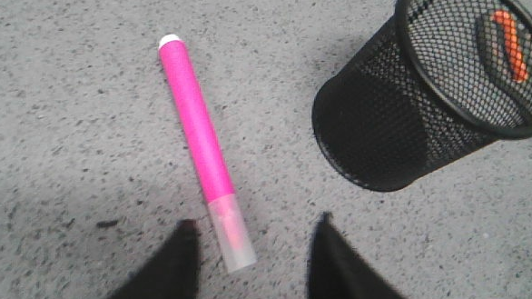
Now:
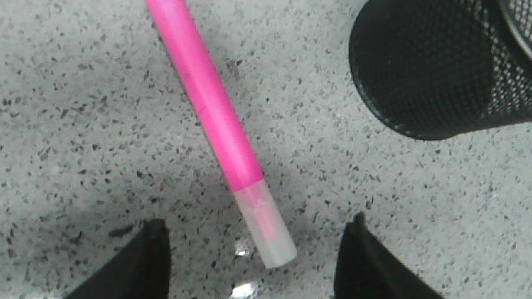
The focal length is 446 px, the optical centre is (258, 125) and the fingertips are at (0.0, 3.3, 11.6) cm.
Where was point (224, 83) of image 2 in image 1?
[211, 118]
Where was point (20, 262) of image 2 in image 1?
[15, 236]
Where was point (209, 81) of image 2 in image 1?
[200, 112]
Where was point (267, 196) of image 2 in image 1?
[236, 209]
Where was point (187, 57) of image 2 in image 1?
[185, 92]
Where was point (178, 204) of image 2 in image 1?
[159, 209]
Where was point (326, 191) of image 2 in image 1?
[286, 219]
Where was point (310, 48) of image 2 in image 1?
[281, 106]
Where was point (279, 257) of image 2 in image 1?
[241, 261]
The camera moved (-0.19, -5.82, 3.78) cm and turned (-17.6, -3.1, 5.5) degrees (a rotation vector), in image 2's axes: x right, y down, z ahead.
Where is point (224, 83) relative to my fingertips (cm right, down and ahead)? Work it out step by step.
Same point in image 1: (211, 118)
Lens distortion: small
With the camera's turn undone = (211, 118) rotated by (17.6, 3.1, -5.5) degrees = (226, -20)
Shift in y = -20 - 83 = -103 px
Pixels from centre = -20 - 125 = -145 px
Depth = (focal length * move down - pixels from centre * move ahead) / shift = (446 * (-5.82) - (-145) * 3.78) / (-103) = (-2595.72 - (-548.1)) / (-103) = -2047.62 / (-103) = 19.9 cm
Right of the camera = (x - centre x) * depth / focal length = (224 - 258) * 19.9 / 446 = -1.5 cm
Down from the camera = (y - centre y) * depth / focal length = (83 - 125) * 19.9 / 446 = -1.9 cm
Offset = (right, down, depth) - fingertips = (-1.5, -1.9, 19.9) - (0.0, 3.3, 11.6) = (-1.5, -5.2, 8.3) cm
Is that point where the fingertips would close? no
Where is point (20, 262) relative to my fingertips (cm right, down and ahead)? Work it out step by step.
Same point in image 1: (15, 236)
Lens distortion: small
With the camera's turn undone = (15, 236) rotated by (17.6, 3.1, -5.5) degrees = (58, 116)
Shift in y = 116 - 262 = -146 px
Pixels from centre = 116 - 125 = -9 px
Depth = (focal length * move down - pixels from centre * move ahead) / shift = (446 * (-5.82) - (-9) * 3.78) / (-146) = (-2595.72 - (-34.02)) / (-146) = -2561.7 / (-146) = 17.5 cm
Right of the camera = (x - centre x) * depth / focal length = (20 - 258) * 17.5 / 446 = -9.3 cm
Down from the camera = (y - centre y) * depth / focal length = (262 - 125) * 17.5 / 446 = 5.4 cm
Offset = (right, down, depth) - fingertips = (-9.3, 5.4, 17.5) - (0.0, 3.3, 11.6) = (-9.3, 2.1, 5.9) cm
Is that point where the fingertips would close? no
